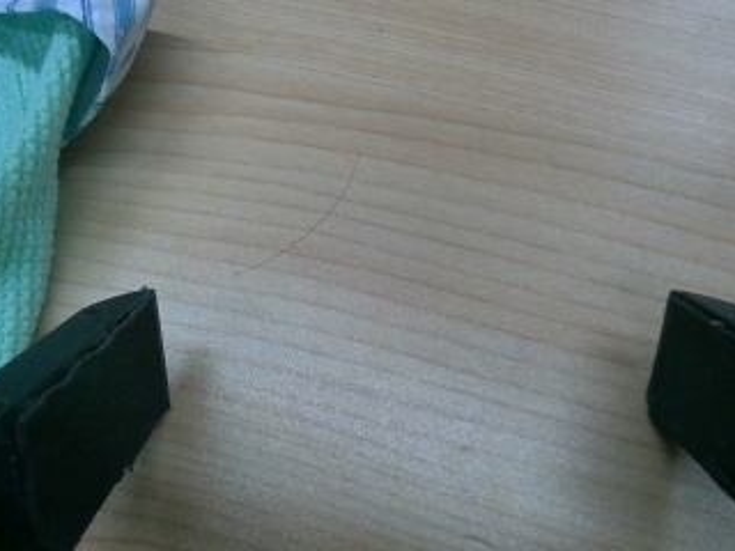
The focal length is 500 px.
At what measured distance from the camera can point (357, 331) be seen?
10.1 centimetres

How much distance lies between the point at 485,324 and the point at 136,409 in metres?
0.066

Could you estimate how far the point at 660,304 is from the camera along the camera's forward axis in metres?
0.104

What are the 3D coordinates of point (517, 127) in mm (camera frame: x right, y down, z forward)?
(38, -37, 125)

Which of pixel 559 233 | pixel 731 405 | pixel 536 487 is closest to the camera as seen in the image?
pixel 731 405

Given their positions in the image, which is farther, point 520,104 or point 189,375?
point 520,104

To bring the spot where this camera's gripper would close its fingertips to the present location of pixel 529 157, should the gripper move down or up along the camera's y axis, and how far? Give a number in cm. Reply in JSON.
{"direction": "up", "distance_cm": 3.5}

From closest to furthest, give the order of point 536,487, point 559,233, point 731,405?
point 731,405 < point 536,487 < point 559,233

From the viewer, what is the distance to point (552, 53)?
5.42 inches

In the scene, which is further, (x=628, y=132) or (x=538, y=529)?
(x=628, y=132)

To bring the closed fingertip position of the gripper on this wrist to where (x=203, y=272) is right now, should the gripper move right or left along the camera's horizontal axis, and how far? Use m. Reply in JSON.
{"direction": "left", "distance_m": 0.043}

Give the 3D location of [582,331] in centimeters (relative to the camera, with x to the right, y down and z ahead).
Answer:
(4.3, 1.1, 10.1)

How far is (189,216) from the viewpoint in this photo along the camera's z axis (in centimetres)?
11.3

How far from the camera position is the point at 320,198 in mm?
116

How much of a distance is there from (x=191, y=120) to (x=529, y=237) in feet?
0.288

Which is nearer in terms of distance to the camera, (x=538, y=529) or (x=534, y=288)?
(x=538, y=529)

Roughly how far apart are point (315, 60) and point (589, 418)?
0.363ft

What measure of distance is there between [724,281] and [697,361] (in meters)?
0.045

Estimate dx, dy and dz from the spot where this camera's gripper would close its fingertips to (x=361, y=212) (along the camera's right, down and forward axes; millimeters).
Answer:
(-9, -21, 1)

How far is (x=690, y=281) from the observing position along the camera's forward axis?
0.106 metres

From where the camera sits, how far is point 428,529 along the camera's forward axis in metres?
0.085

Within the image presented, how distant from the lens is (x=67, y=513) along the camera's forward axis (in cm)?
6.1

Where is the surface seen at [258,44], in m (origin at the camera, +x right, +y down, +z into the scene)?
(-0.031, -0.065, 0.139)

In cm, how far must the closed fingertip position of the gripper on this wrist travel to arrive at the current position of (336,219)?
2.4

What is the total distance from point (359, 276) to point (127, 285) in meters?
0.050

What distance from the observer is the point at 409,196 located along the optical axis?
0.380 feet

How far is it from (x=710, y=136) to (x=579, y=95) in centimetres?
3.3
